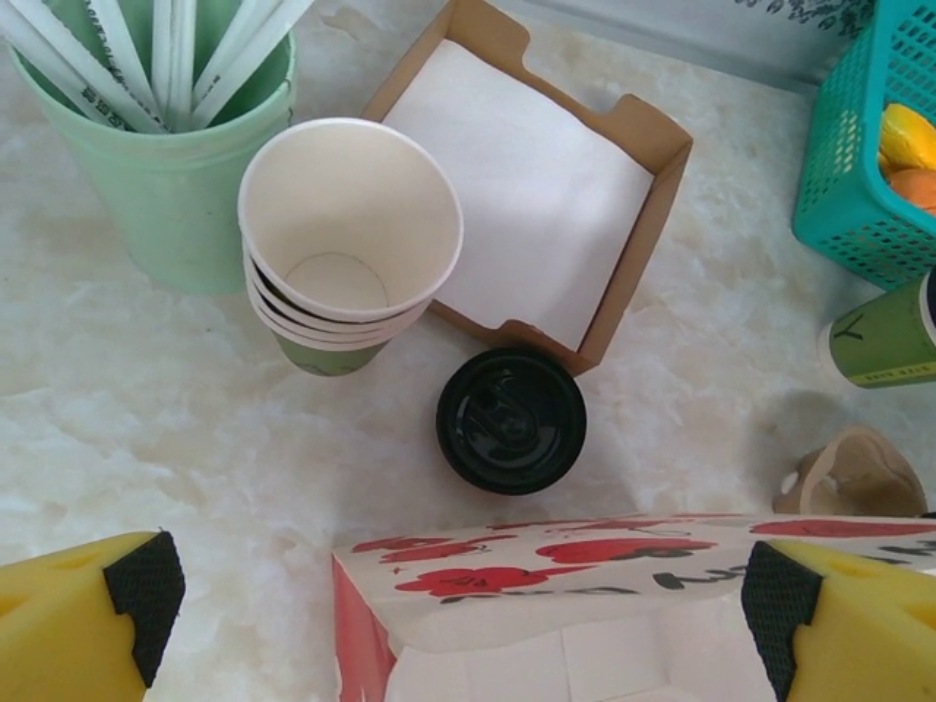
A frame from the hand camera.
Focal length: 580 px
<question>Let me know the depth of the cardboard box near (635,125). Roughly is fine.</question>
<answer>Roughly 442 mm.</answer>
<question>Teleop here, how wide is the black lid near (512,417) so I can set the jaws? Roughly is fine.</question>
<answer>That'd be about 91 mm.</answer>
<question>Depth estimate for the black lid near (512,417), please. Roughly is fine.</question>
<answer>Estimated at 365 mm.</answer>
